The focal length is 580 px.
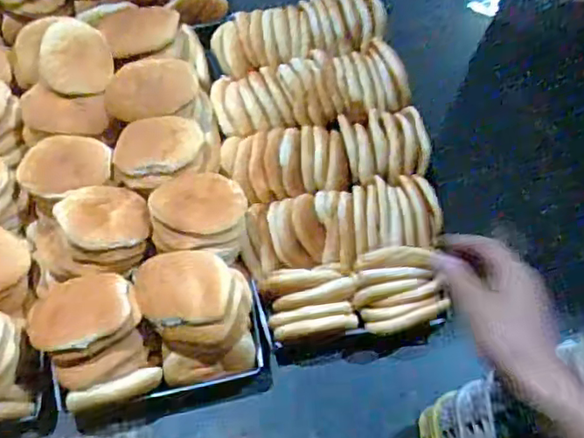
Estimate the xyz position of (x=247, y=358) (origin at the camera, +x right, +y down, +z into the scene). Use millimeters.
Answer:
(-79, 250, 1043)

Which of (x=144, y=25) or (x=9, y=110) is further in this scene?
(x=144, y=25)

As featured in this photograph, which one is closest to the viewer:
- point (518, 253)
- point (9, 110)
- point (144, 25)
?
point (518, 253)

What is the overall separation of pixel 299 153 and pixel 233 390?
49.3 cm

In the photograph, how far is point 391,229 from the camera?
1.13 metres

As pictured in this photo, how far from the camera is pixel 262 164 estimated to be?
121.4 cm

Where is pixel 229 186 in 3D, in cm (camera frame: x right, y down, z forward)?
(-11.4, -5.9, 107.3)

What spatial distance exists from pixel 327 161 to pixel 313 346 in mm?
384

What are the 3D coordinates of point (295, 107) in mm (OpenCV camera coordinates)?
(7, -243, 1274)

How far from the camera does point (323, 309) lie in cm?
111.5

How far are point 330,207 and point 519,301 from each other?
1.290ft

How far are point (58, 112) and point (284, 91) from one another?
46.4cm

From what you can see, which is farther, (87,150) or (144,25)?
(144,25)

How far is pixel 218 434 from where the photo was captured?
1.06 m

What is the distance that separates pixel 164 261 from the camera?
0.98 meters

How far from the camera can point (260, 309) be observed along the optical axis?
110.4cm

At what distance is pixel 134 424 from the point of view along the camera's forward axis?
3.501ft

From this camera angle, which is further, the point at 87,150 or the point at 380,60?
the point at 380,60

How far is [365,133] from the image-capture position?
1.23 metres

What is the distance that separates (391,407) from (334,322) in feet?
0.63

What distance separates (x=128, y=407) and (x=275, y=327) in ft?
1.00

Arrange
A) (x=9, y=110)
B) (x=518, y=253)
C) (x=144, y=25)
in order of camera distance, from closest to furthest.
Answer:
(x=518, y=253) < (x=9, y=110) < (x=144, y=25)

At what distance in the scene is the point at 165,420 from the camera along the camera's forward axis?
107.1 centimetres
